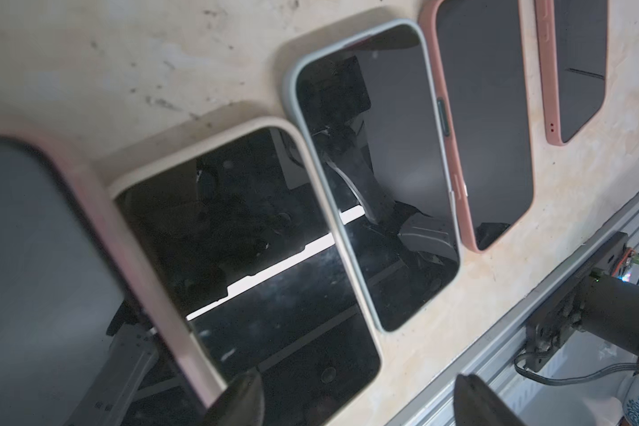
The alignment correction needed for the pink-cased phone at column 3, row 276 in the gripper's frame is 0.099 m left and 0.034 m up.
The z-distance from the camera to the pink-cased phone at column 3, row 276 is 0.086 m.
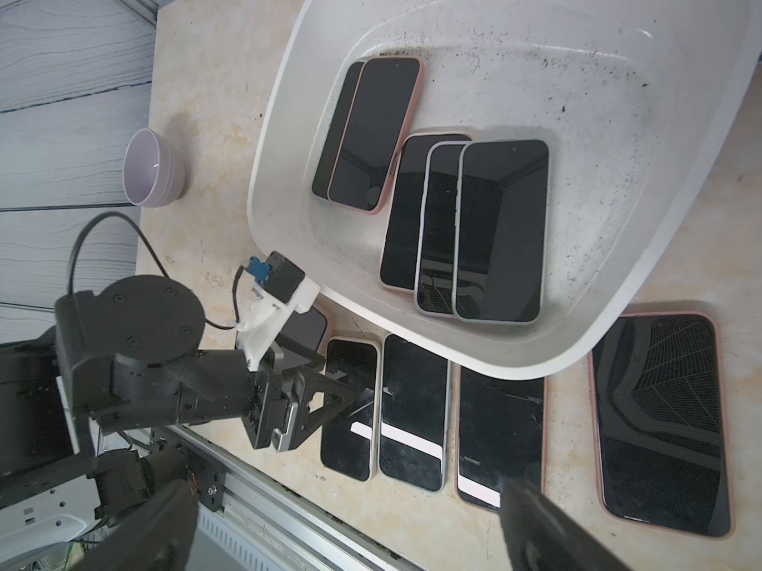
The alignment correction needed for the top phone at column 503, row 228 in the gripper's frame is 0.136 m right and 0.013 m up.
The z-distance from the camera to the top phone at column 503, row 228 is 0.287 m.
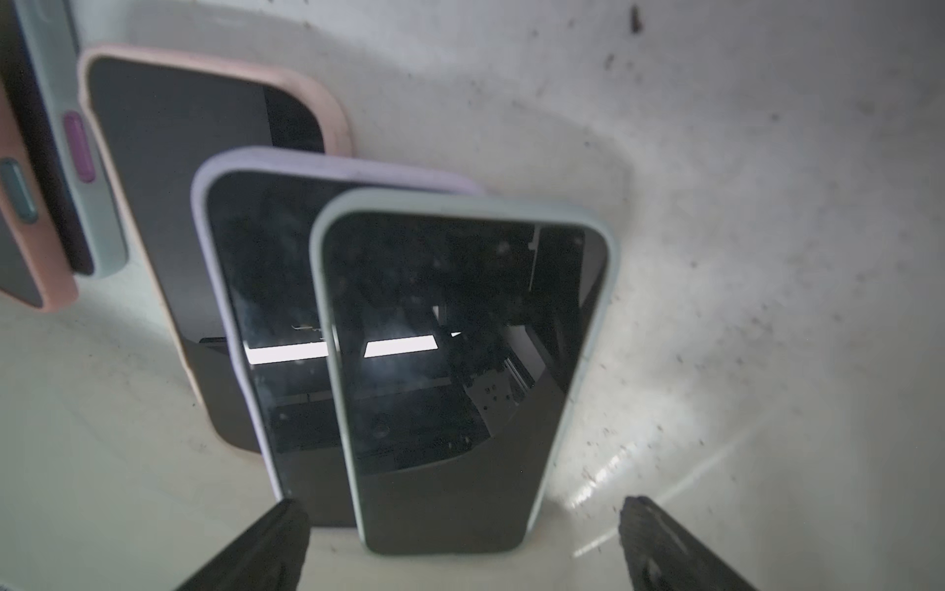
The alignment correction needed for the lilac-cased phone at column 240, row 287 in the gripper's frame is 0.065 m left and 0.051 m up.
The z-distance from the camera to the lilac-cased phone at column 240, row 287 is 0.094 m.
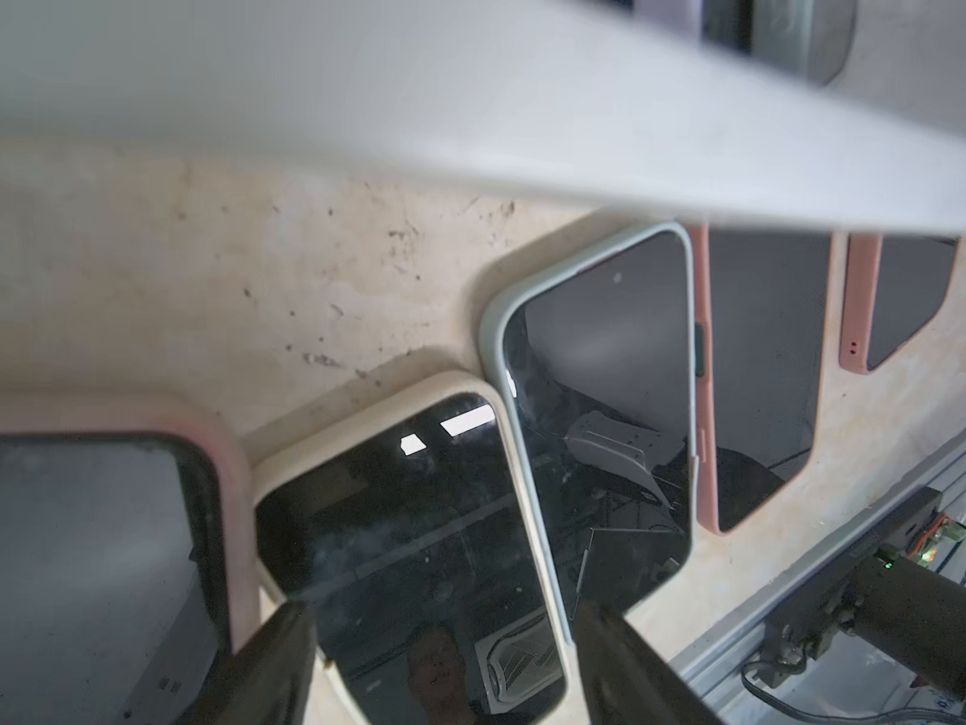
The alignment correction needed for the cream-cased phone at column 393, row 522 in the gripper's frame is 0.010 m left and 0.006 m up.
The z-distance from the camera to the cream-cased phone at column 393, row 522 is 0.111 m.
